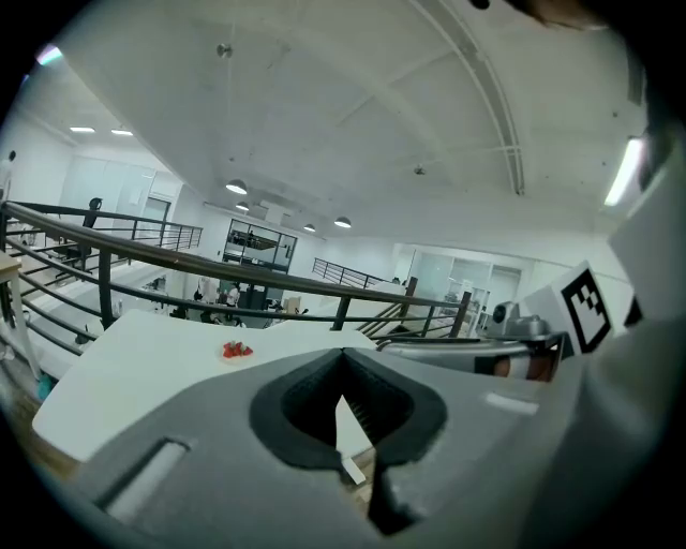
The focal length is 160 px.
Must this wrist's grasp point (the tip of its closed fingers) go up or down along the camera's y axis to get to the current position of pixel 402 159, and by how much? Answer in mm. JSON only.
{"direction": "up", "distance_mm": 2522}

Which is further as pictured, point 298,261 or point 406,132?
point 298,261

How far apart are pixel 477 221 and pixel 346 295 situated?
3861 millimetres

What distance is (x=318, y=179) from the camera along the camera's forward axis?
460.7 centimetres

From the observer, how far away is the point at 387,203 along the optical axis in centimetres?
483.3

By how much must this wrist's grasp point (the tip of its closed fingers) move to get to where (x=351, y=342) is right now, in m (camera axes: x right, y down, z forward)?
(0.032, 0.338, 0.751)

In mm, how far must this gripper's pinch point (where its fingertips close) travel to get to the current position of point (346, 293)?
955

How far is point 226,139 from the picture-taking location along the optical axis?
2.725 meters

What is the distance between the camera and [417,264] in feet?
18.725

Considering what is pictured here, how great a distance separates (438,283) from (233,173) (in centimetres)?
794.4

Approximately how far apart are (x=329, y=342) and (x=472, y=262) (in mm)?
5804

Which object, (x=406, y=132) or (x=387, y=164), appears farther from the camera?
(x=387, y=164)

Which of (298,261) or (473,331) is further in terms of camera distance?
(298,261)

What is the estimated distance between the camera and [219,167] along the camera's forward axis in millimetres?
3836

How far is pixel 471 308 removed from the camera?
429.6cm

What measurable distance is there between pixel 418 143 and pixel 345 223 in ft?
9.413

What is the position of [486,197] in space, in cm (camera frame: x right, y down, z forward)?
(335.8, -176.6, 290.1)

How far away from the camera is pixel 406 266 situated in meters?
5.676

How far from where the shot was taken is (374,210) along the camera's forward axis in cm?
517.1

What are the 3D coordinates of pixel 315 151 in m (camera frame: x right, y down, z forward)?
(-0.685, -2.944, 3.389)

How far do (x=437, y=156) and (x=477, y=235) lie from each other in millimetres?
1916

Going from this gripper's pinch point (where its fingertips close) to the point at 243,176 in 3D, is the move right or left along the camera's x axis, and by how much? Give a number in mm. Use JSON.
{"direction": "left", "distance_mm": 3396}

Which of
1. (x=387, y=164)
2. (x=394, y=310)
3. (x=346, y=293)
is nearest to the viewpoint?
(x=346, y=293)

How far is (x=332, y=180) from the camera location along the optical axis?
179.06 inches

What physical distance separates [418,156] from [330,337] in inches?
145.69

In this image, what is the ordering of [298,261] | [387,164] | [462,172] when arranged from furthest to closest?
[298,261] > [387,164] > [462,172]

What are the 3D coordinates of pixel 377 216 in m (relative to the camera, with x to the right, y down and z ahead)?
(1.099, -1.829, 5.031)
